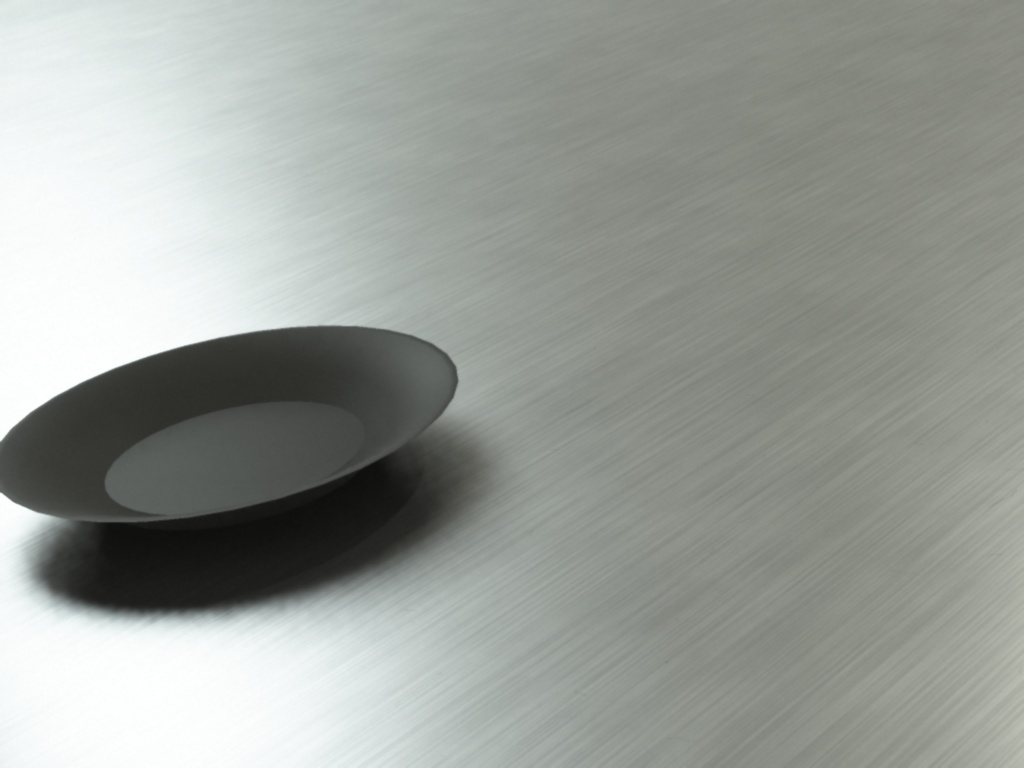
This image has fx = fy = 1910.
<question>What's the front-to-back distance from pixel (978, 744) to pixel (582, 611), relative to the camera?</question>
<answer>About 8.7 cm</answer>
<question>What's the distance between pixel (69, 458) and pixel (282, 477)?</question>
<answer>About 8.2 cm</answer>
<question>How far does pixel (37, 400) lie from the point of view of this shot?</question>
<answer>About 75.4 cm</answer>
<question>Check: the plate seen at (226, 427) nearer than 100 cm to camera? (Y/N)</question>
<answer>Y</answer>
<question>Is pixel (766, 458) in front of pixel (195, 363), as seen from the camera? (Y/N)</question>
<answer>Y</answer>
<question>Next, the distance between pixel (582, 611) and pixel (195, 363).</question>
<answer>About 24.5 cm</answer>
